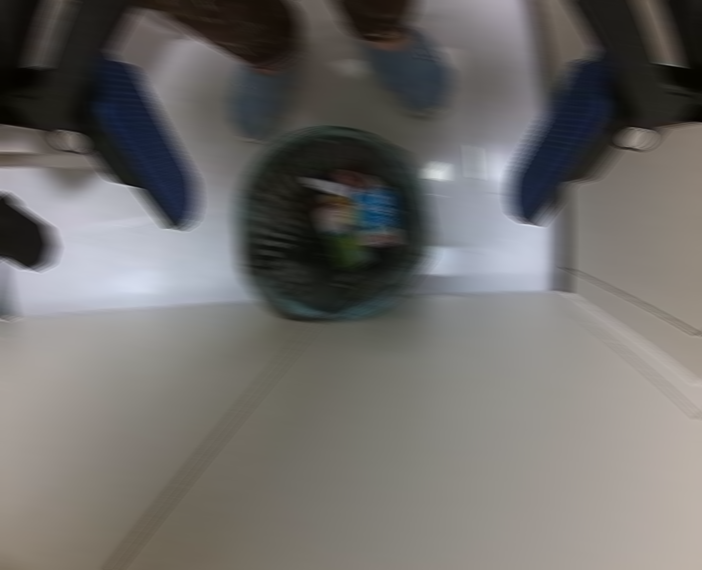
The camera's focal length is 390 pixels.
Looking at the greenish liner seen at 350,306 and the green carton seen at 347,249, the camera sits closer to the greenish liner.
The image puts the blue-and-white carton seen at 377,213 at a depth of 0.728 m.
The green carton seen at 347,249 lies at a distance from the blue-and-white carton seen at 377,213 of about 0.088 m.
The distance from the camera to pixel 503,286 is 0.773 m.
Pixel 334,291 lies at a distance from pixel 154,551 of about 0.511 m.
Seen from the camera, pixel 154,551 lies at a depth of 0.147 m.
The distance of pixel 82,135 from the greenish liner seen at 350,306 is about 0.522 m.
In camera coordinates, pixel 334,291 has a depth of 0.639 m.
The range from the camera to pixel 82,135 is 0.067 m.
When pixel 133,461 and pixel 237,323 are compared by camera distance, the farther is pixel 237,323.
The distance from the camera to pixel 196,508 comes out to 0.185 m.
